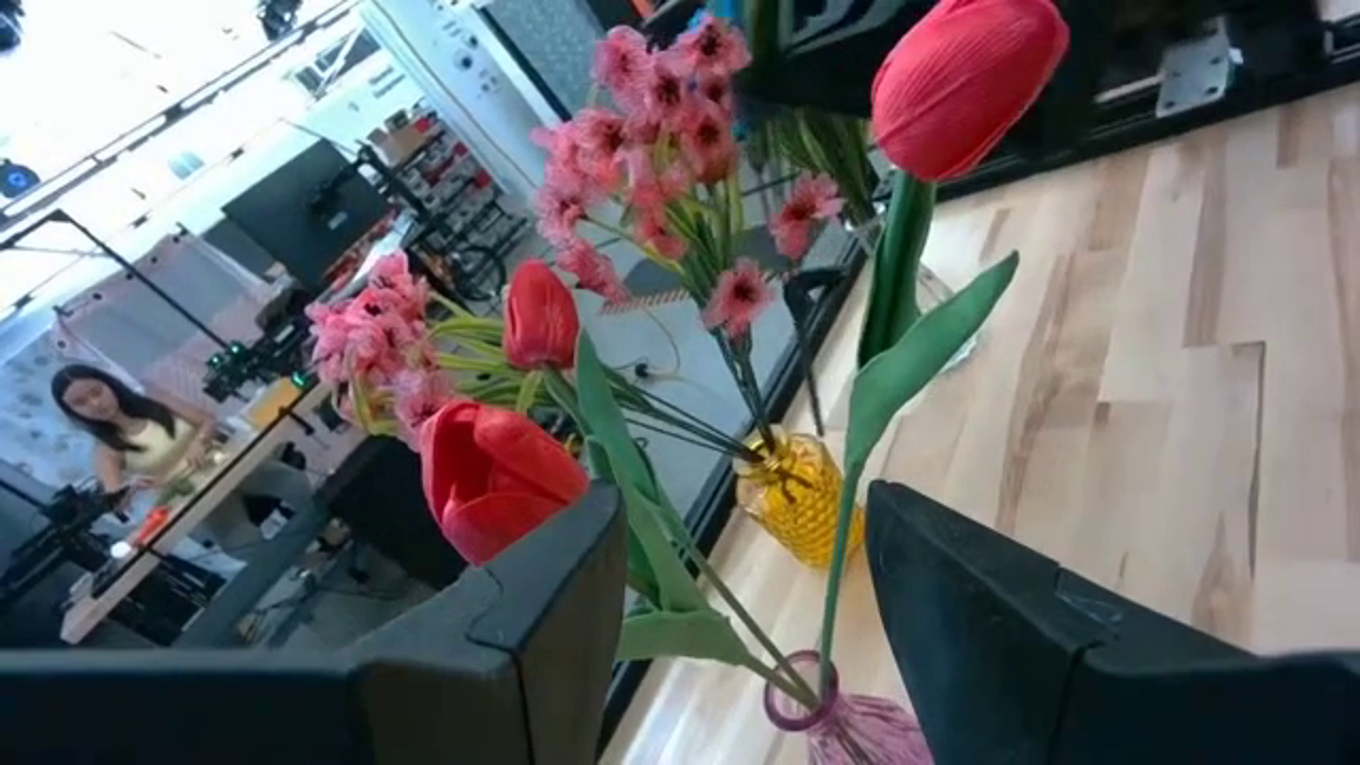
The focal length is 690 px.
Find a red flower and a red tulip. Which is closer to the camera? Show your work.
Red flower: at (540, 307), depth ~ 27.2 cm
Red tulip: at (502, 474), depth ~ 13.1 cm
Compare the depths: 13.1 < 27.2
Answer: red tulip
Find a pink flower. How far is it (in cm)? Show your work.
Pixel: (738, 298)
Endpoints: (713, 329), (759, 270)
Size in the image = sqrt((759 - 713)**2 + (329 - 270)**2) = 75 px
True size ~ 3.1 cm
Depth = focal length * true size / size in the image = 690 * 3.1 / 75 = 28.5 cm
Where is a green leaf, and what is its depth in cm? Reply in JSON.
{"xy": [695, 636], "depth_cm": 20.5}
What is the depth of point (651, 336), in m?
3.176
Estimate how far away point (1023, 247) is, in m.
0.617
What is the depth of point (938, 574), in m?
0.081
